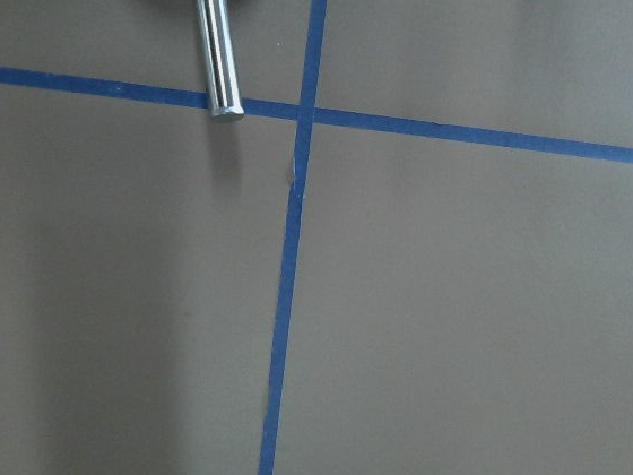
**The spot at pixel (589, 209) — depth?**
363 mm.

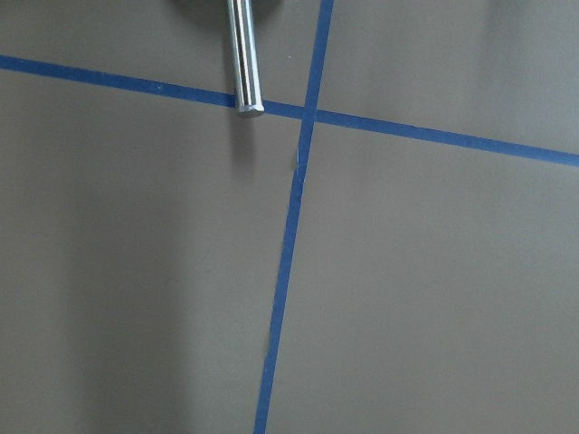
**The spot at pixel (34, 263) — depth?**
324 mm.

